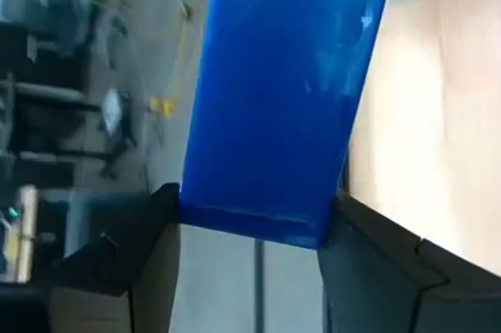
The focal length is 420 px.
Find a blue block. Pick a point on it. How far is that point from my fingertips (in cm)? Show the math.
Where the fingertips would meet: at (245, 202), depth ≈ 11.0 cm
Blue block: at (296, 9), depth ≈ 8.1 cm
Forward = object depth - fingertip depth = 8.1 - 11.0 = -2.9 cm
Right of the fingertips ≈ 0.7 cm
Down from the fingertips ≈ -4.2 cm
Straight-line distance = sqrt(forward^2 + right^2 + down^2) = sqrt((-2.9)^2 + 0.7^2 + (-4.2)^2) = 5.2 cm
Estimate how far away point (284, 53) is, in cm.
8.4
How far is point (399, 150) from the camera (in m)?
0.361
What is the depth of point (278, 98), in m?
0.087
